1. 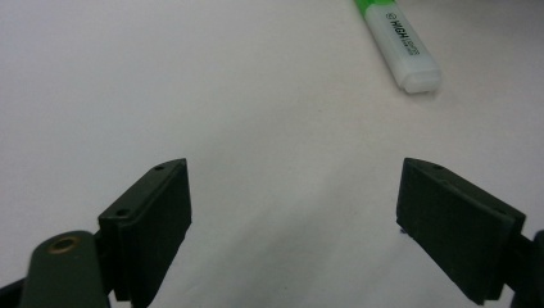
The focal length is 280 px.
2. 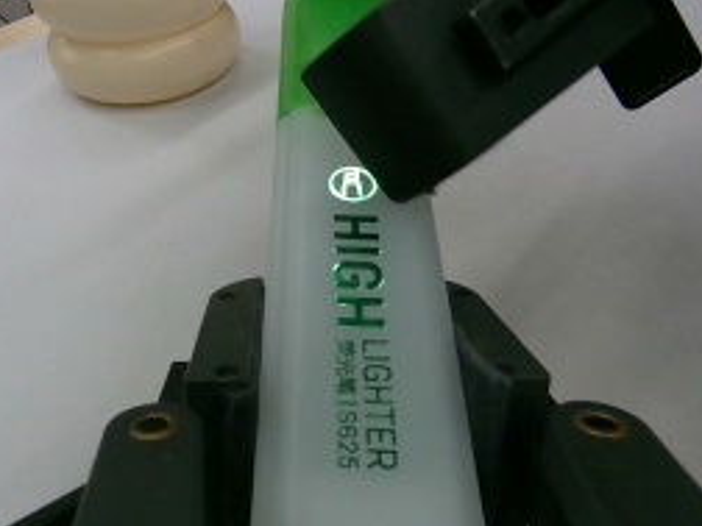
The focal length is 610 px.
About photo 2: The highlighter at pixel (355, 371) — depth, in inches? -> about 3.1 inches
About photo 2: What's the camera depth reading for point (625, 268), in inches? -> about 8.9 inches
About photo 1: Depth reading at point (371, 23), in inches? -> about 8.3 inches
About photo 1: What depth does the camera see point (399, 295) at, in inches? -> about 4.7 inches
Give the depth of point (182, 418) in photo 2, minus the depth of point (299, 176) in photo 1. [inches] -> -3.2 inches
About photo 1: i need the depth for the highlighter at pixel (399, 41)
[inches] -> about 7.4 inches
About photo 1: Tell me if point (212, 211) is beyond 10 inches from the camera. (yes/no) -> no
